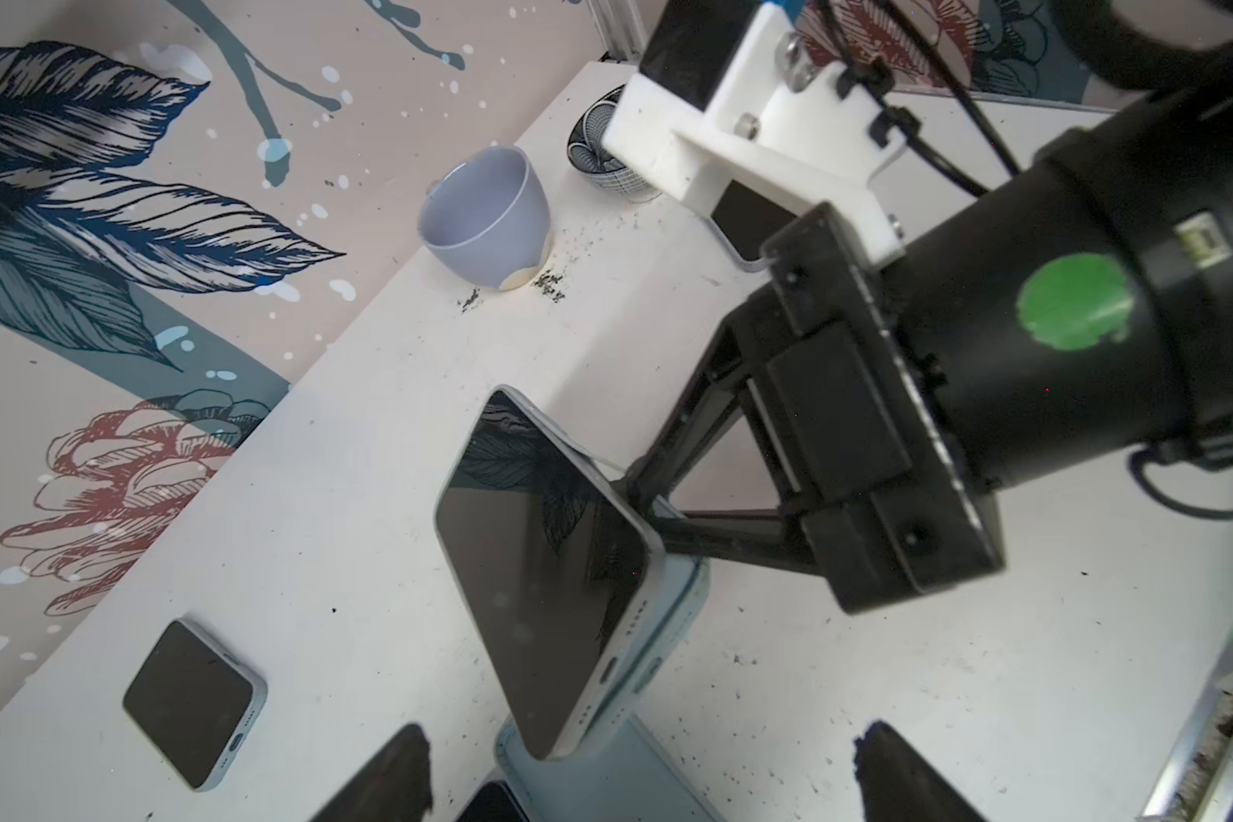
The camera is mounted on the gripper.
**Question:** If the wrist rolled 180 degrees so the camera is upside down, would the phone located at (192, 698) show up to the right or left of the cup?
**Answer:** right

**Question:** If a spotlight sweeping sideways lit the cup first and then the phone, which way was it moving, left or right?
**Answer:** left

